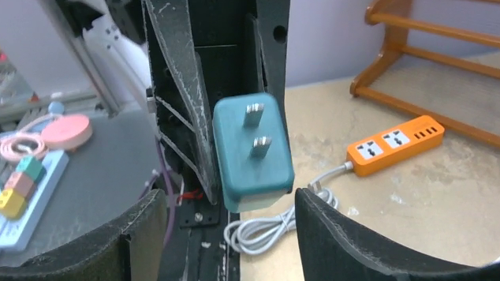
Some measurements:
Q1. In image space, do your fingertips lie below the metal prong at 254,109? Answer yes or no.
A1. Yes.

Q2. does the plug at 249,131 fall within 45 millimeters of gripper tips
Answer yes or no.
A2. Yes.

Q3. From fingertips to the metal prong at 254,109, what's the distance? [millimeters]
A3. 40

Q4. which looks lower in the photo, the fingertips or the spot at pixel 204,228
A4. The spot at pixel 204,228.

